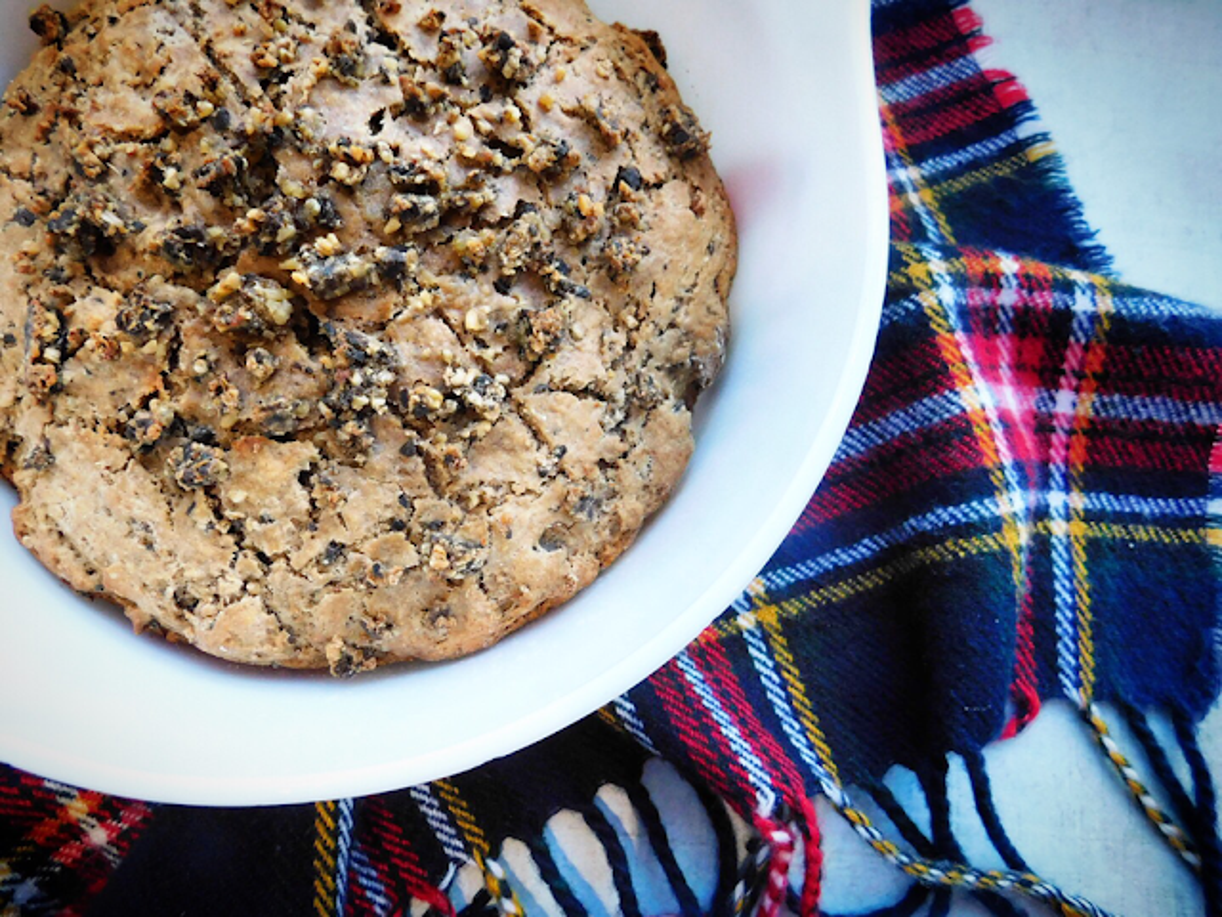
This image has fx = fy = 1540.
[request] Give me the width of the fringe tassel @ (x=1138, y=788), please.
[reply] About 0.5 centimeters.
[request] Say the depth of the fringe tassel @ (x=1138, y=788).
[reply] About 45.9 centimeters.
